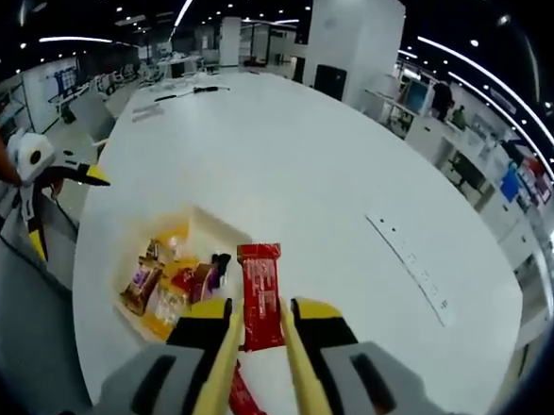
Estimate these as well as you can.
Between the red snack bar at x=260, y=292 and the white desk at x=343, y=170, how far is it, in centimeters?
43.4 cm
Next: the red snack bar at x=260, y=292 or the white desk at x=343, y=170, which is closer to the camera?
the red snack bar
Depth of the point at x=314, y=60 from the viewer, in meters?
2.432 m
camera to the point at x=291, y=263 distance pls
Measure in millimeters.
292 mm
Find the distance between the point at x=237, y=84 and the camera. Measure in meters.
1.067 m
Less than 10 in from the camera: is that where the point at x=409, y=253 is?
no
